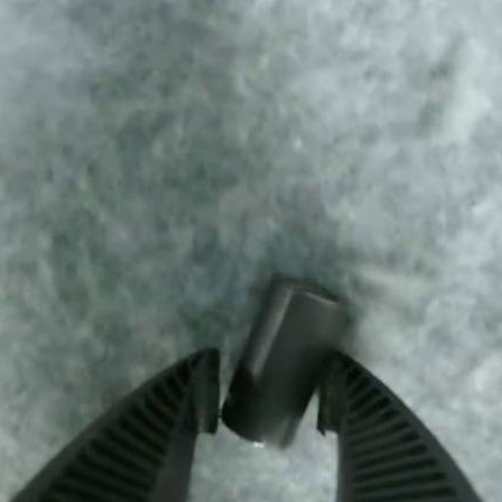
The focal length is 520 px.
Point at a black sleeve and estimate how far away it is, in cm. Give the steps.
Location: (282, 354)
Endpoints: (253, 440), (315, 286)
Size in the image = √((315 - 253)² + (440 - 286)²) = 166 px
Actual size ≈ 3.6 cm
Depth = focal length · actual size / size in the image = 520 · 3.6 / 166 = 11.3 cm
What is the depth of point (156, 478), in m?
0.086
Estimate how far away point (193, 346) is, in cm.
12.3
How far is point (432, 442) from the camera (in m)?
0.093
